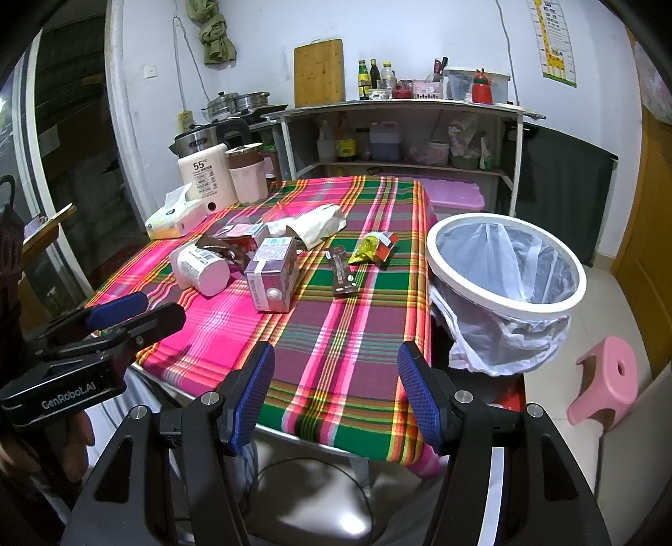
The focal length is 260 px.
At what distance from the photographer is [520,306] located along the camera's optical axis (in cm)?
20.9

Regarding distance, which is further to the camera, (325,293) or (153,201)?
(153,201)

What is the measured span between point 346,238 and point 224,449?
13.20 inches

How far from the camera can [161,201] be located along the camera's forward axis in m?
1.22

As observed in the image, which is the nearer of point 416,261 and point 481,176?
point 416,261

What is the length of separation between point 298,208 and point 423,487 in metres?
0.69

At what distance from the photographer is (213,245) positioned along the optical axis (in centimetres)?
30.6

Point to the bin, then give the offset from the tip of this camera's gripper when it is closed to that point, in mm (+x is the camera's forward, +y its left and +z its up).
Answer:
(506, 269), offset (258, -307, 61)

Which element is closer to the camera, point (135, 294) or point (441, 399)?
point (441, 399)

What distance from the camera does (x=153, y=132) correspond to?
1006mm

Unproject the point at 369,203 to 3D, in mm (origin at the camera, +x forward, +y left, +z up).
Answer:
(468, -67, 149)

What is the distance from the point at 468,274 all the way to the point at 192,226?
1.852ft

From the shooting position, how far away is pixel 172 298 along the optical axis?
31.0 centimetres

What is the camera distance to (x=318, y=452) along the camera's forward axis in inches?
21.98

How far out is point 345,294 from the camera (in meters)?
0.28

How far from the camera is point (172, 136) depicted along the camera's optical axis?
1.13 metres

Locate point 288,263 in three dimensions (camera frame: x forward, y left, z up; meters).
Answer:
(0.260, 0.046, 0.020)

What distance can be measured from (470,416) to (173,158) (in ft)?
5.59
